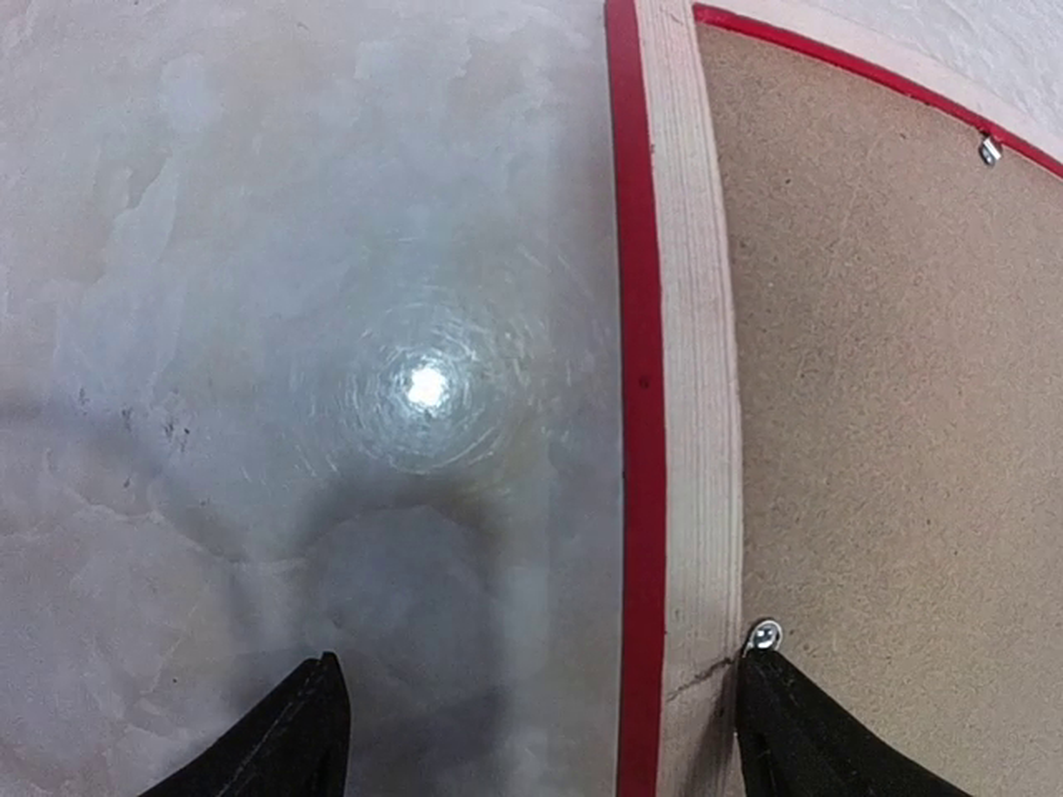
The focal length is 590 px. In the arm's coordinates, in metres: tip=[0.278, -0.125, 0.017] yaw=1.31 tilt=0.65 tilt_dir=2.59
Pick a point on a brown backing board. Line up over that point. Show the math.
Brown backing board: at (899, 264)
Going straight down, the gripper lands at: (528, 672)
Error right in the picture ≈ 0.092 m
Error up in the picture ≈ 0.086 m
Picture right, in the arm's axes = (cos(yaw), sin(yaw)) = (cos(1.31), sin(1.31)) = (0.258, 0.966)
Picture up, in the arm's axes = (-sin(yaw), cos(yaw)) = (-0.966, 0.258)
Move = error right * picture right + error up * picture up = 0.092 * (0.258, 0.966) + 0.086 * (-0.966, 0.258) = (-0.059, 0.111) m
Goal = tip + move = (0.278, -0.125) + (-0.059, 0.111) = (0.219, -0.014) m
Distance to move = sqrt((-0.059)^2 + 0.111^2) = 0.126 m
Lined up already (within 0.02 m)? 0.126 >= 0.02, so no
